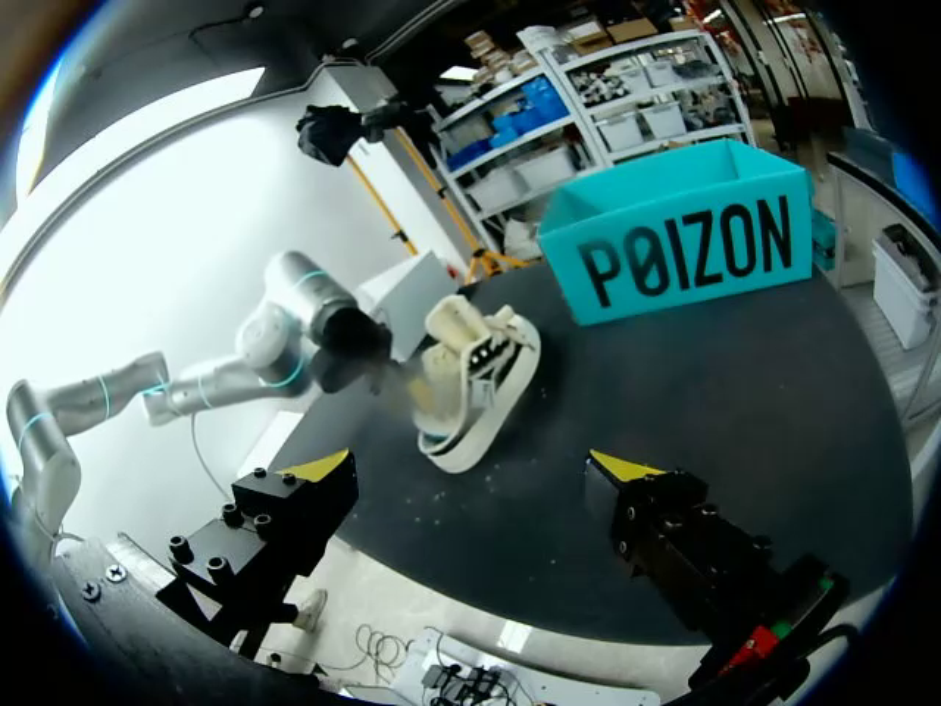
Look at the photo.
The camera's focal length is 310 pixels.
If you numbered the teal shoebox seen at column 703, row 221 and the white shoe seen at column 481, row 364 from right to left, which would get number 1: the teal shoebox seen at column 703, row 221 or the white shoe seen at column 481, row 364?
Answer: The teal shoebox
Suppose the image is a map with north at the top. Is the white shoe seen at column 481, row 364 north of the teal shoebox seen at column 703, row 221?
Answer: No
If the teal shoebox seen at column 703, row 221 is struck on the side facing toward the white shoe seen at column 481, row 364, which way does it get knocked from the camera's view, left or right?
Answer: Right
